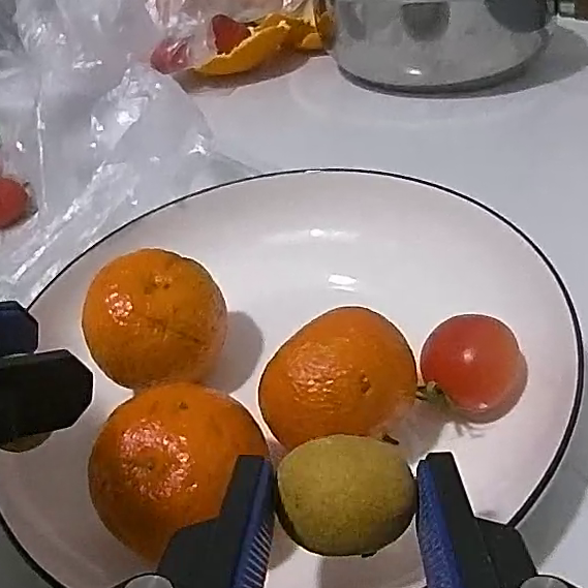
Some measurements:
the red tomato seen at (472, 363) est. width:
3 centimeters
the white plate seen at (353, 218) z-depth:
24 centimeters
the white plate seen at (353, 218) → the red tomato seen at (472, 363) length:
9 centimeters
